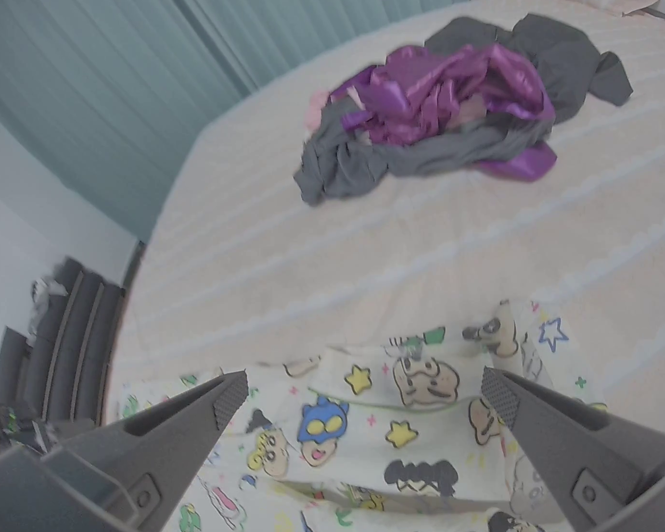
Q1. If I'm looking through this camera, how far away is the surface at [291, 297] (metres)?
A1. 0.278 m

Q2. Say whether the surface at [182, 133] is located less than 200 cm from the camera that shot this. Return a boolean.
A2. True

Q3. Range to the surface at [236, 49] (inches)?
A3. 38.6 in

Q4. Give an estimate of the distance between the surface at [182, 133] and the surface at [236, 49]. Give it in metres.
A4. 0.633 m

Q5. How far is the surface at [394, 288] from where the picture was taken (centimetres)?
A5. 22.5 cm

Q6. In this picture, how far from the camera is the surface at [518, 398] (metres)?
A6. 0.065 m

